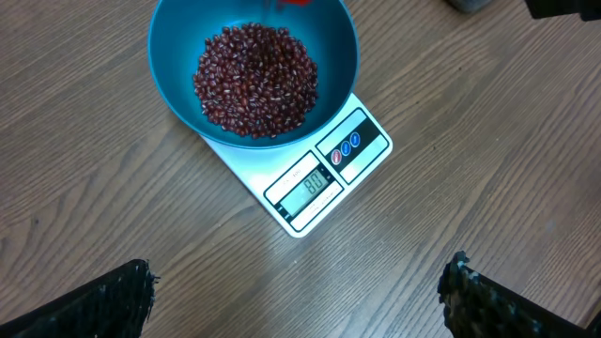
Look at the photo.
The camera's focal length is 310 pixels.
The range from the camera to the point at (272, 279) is 31 centimeters.
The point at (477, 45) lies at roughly 39 centimeters from the camera.
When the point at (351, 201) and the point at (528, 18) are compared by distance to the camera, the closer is the point at (351, 201).
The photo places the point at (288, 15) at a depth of 30 centimeters.
